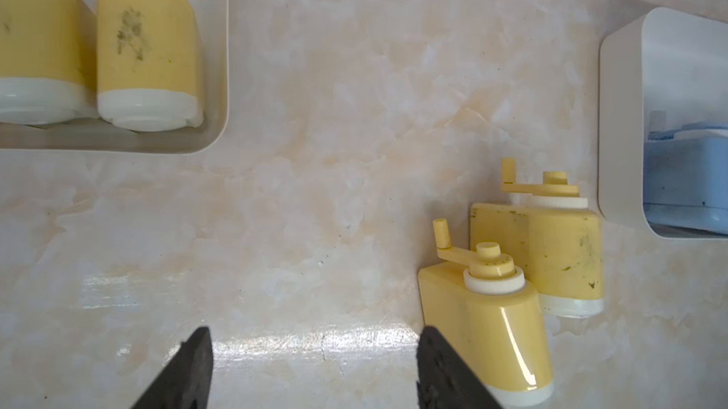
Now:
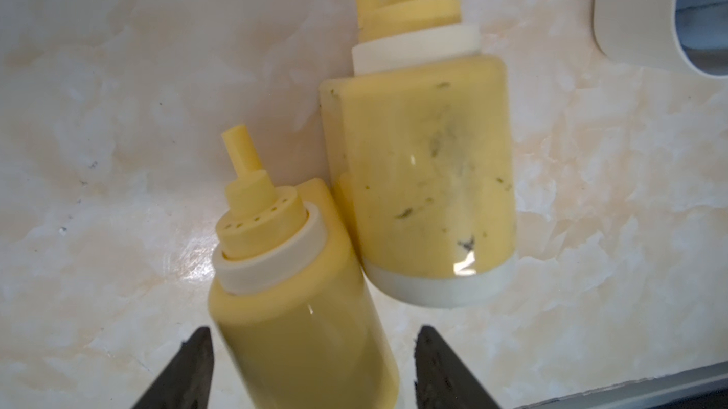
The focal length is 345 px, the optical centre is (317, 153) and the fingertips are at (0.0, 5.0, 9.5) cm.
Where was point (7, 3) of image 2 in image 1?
[331, 133]
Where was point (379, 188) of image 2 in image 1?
[553, 257]
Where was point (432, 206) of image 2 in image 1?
[579, 266]
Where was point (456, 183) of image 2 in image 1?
[588, 258]
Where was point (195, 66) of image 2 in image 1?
[411, 182]
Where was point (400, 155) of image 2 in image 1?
[565, 244]
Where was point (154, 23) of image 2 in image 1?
[396, 157]
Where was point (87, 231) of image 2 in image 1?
[334, 266]
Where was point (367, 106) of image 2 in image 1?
[548, 221]
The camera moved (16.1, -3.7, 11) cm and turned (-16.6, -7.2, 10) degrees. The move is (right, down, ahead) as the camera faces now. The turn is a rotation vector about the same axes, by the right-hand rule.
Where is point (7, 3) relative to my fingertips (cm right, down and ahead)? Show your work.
In image 1: (331, 133)
Lens distortion: small
Without the rotation = (331, 133) rotated by (16.6, 7.2, -10) degrees = (364, 21)
Shift in x = 364 − 7 = 357 px
Pixels from centre = 364 − 317 = 47 px
Depth = (focal length × move right − pixels from centre × move ahead) ÷ shift = (345 × 16.1 − 47 × 11) ÷ 357 = (5554.5 − 517) ÷ 357 = 5037.5 ÷ 357 = 14.1 cm
Right of the camera ≈ -12.7 cm
Down from the camera ≈ -5.8 cm
From the fingertips = (right, down, depth) − fingertips = (-12.7, -5.8, 14.1) − (0.0, 5.0, 9.5) = (-12.7, -10.8, 4.6) cm
Between the fingers? no
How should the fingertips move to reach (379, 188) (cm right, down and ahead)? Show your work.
In image 1: (553, 257)
Lens distortion: small
Without the rotation = (553, 257) rotated by (16.6, 7.2, -10) degrees = (622, 111)
Shift in x = 622 − 379 = 243 px
Pixels from centre = 622 − 317 = 305 px
Depth = (focal length × move right − pixels from centre × move ahead) ÷ shift = (345 × 16.1 − 305 × 11) ÷ 243 = (5554.5 − 3355) ÷ 243 = 2199.5 ÷ 243 = 9.1 cm
Right of the camera = (x − centre x) × depth ÷ focal length = (379 − 317) × 9.1 ÷ 345 = 1.6 cm
Down from the camera = (y − centre y) × depth ÷ focal length = (188 − 153) × 9.1 ÷ 345 = 0.9 cm
From the fingertips = (right, down, depth) − fingertips = (1.6, 0.9, 9.1) − (0.0, 5.0, 9.5) = (1.6, -4.1, -0.4) cm
Between the fingers? no
